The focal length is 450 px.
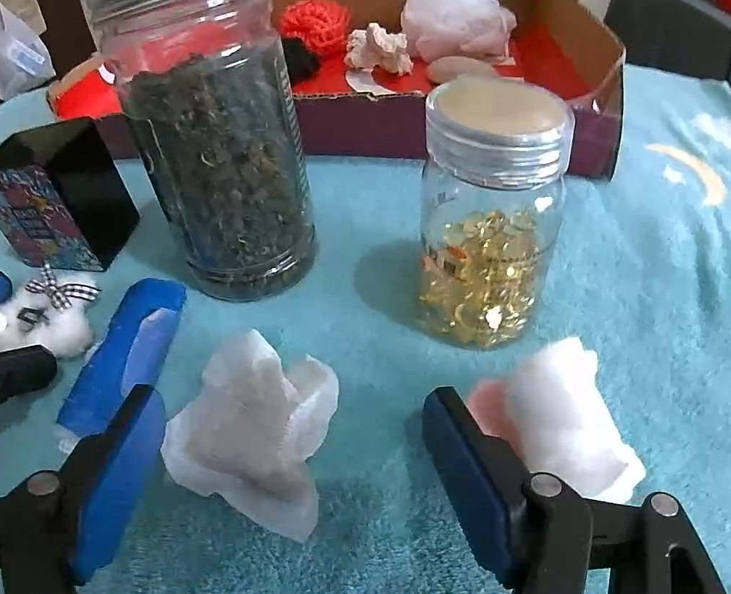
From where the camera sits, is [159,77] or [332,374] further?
[332,374]

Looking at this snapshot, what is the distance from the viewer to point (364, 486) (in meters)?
0.119

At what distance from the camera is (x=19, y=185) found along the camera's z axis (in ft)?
0.495

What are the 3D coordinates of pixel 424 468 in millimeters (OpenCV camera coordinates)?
(18, 49, 121)

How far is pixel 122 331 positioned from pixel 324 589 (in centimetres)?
11.0

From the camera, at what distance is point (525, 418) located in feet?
0.374

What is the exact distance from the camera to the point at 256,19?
0.360ft

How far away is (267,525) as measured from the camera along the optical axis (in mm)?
110

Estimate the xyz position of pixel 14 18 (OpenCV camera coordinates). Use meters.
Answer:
(-1.033, -0.862, 0.844)

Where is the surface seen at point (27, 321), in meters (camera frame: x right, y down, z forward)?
(-0.143, 0.013, 0.151)

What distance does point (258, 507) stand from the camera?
113mm

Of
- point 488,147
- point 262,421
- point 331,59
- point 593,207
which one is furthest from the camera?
point 331,59

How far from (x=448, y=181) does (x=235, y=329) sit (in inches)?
3.75

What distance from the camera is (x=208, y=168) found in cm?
12.7

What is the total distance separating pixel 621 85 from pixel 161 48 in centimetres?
18.7

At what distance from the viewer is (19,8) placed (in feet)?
2.952

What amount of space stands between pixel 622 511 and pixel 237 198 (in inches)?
5.42

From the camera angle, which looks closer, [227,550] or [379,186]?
[227,550]

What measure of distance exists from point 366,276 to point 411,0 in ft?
0.910

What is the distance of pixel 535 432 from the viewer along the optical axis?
0.110m

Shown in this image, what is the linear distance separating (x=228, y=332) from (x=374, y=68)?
24.7 cm

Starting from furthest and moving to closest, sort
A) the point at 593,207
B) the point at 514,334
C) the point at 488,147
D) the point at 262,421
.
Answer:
the point at 593,207 → the point at 514,334 → the point at 262,421 → the point at 488,147

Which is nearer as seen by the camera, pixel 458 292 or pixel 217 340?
pixel 458 292
